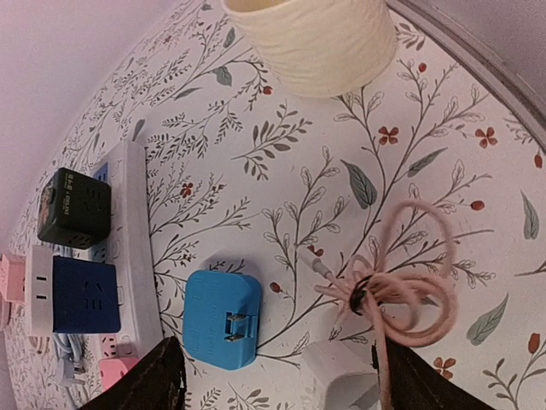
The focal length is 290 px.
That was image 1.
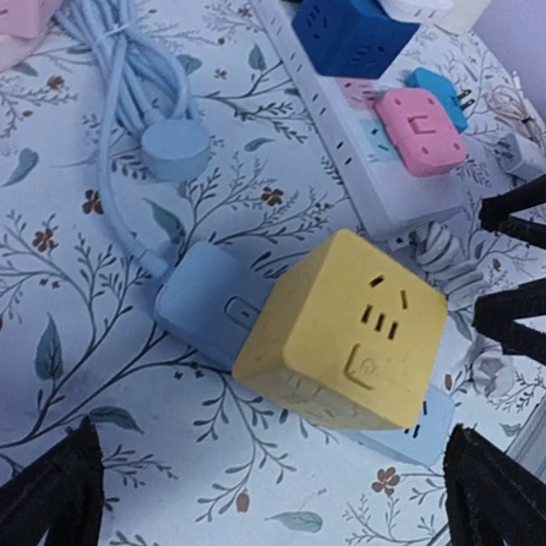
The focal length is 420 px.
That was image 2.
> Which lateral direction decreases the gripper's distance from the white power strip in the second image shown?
right
